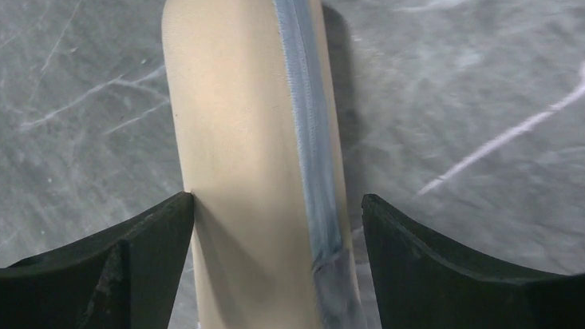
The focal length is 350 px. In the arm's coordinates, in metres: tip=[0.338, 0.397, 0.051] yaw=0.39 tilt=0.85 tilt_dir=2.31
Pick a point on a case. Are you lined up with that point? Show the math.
Case: at (241, 126)
Where the gripper would land if lowered straight down: (277, 199)
Gap right in the picture: about -0.005 m
Gap up in the picture: about 0.031 m
Picture right, in the arm's axes = (cos(yaw), sin(yaw)) = (cos(0.39), sin(0.39)) = (0.925, 0.380)
Picture up, in the arm's axes = (-sin(yaw), cos(yaw)) = (-0.380, 0.925)
Move = gap right * picture right + gap up * picture up = -0.005 * (0.925, 0.380) + 0.031 * (-0.380, 0.925) = (-0.016, 0.027) m
Target = tip + move = (0.338, 0.397) + (-0.016, 0.027) = (0.322, 0.424) m
Length of the move = sqrt((-0.016)^2 + 0.027^2) = 0.031 m
Lined up (within 0.02 m)? 0.031 >= 0.02, so no
